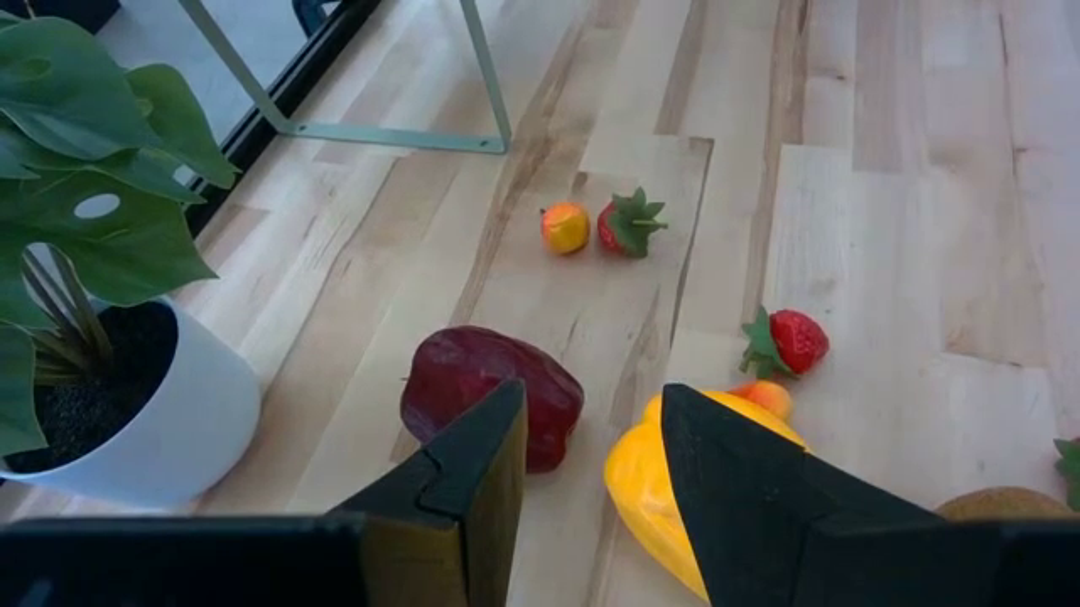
Relative to the yellow pepper located at x=635, y=471, does the yellow fruit located at x=564, y=228 belong to the foreground or the background of the shot? Return JSON. -> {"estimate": "the background"}
If the two objects were slid sideways until they lined up along the camera's line of sight, which would be blocked from view, the yellow fruit located at x=564, y=228 or the yellow pepper located at x=635, y=471? Return JSON. -> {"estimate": "the yellow fruit"}
If y coordinates were measured upward from the bottom edge of the photo, which of the yellow fruit located at x=564, y=228 or the yellow pepper located at x=635, y=471 would have the larger y? Return JSON. -> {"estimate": "the yellow fruit"}
